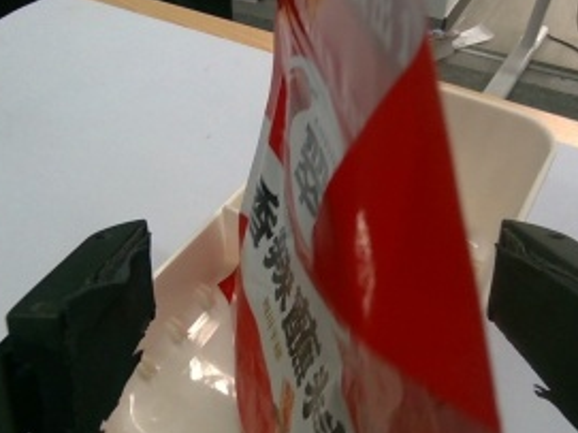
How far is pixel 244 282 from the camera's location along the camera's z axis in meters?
0.20

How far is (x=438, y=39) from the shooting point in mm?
1478

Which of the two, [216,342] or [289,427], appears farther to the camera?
[216,342]

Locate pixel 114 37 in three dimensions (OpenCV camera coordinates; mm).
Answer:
(-185, -190, 489)

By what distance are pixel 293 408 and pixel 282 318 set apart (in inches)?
1.22

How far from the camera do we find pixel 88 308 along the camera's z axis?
2.74 inches

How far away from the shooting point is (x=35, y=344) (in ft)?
0.21

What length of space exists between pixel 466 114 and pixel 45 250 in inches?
11.07

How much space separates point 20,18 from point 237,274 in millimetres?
497

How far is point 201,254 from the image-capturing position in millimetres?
256

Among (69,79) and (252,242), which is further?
(69,79)

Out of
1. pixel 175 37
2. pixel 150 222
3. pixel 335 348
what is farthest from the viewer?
pixel 175 37

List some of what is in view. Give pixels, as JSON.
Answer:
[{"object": "red-and-white glossy snack pouch", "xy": [355, 286]}]

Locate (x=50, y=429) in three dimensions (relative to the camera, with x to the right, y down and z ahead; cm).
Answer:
(-3.5, 3.2, 6.7)

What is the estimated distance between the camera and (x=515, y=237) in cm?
8.8

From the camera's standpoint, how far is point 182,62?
45.1 cm

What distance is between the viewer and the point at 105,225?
32.6cm

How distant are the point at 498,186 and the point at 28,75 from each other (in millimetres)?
436
